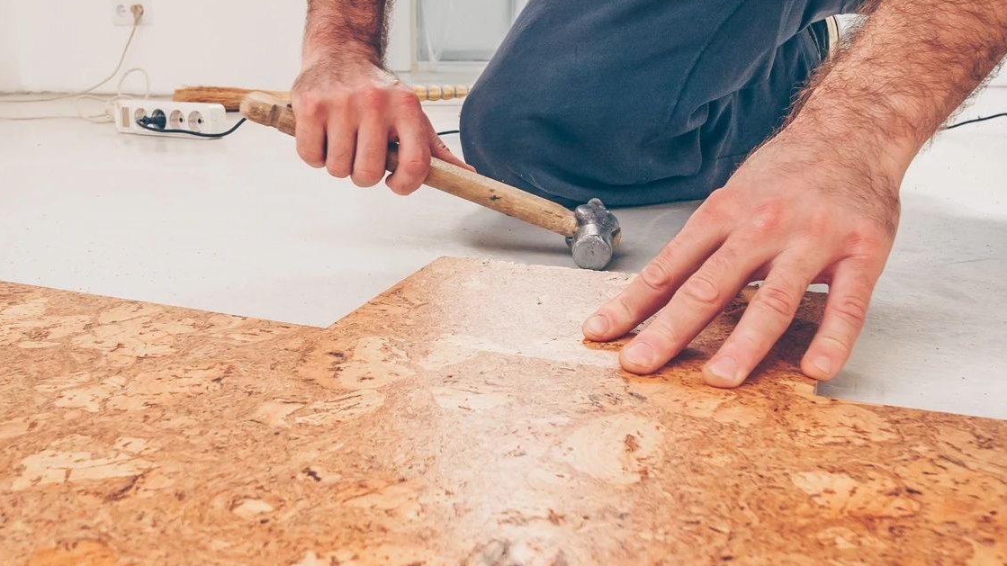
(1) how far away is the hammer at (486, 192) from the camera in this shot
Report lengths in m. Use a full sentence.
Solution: The camera sees the hammer at (486, 192) at a depth of 0.799 m.
